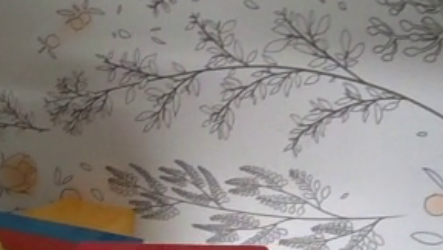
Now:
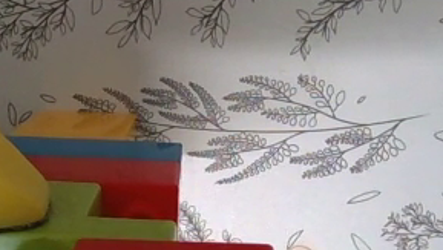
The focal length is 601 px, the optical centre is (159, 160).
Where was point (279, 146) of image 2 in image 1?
[270, 228]
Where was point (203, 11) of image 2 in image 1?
[213, 109]
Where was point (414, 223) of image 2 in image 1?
out of view
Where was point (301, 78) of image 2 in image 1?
[292, 172]
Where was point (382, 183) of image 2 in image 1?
out of view
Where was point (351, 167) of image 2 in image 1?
out of view
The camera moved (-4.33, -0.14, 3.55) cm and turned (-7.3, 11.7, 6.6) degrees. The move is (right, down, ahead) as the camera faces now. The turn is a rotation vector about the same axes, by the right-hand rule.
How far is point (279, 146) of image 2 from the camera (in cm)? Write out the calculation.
Match in image 1: (270, 228)
Lens distortion: small
With the camera's turn undone = (270, 228) rotated by (7.3, -11.7, -6.6) degrees = (148, 145)
Parallax in x = 148 − 279 = -131 px
Pixels from centre = 148 − 159 = -11 px
Depth = (focal length × move right − pixels from centre × move ahead) ÷ parallax = (601 × (-4.33) − (-11) × 3.55) ÷ (-131) = (-2602.33 − (-39.05)) ÷ (-131) = -2563.28 ÷ (-131) = 19.6 cm
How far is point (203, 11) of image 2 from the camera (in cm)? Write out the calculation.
Match in image 1: (213, 109)
Lens distortion: small
With the camera's turn undone = (213, 109) rotated by (7.3, -11.7, -6.6) degrees = (79, 31)
Parallax in x = 79 − 203 = -124 px
Pixels from centre = 79 − 159 = -80 px
Depth = (focal length × move right − pixels from centre × move ahead) ÷ parallax = (601 × (-4.33) − (-80) × 3.55) ÷ (-124) = (-2602.33 − (-284)) ÷ (-124) = -2318.33 ÷ (-124) = 18.7 cm
